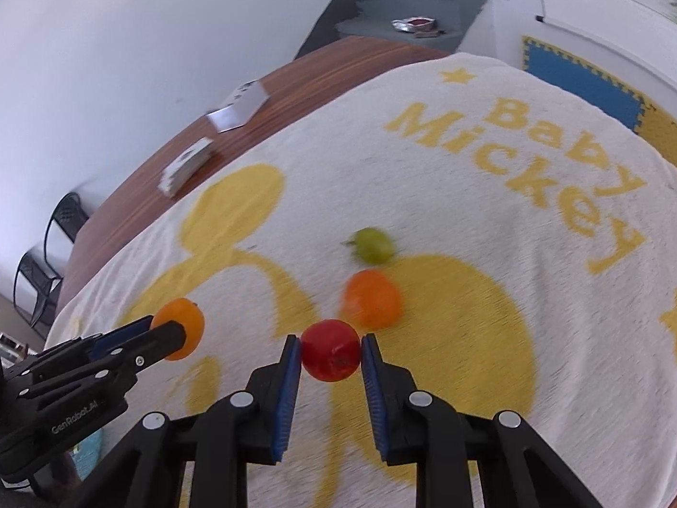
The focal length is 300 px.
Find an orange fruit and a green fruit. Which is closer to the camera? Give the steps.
Orange fruit: at (372, 303), depth ~ 17.0 cm
Green fruit: at (375, 248), depth ~ 20.4 cm
Depths: 17.0 < 20.4
Closer: orange fruit
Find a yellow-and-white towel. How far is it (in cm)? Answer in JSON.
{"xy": [553, 270], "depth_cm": 16.2}
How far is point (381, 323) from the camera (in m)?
0.17
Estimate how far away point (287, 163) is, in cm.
33.8
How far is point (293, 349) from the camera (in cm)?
10.6
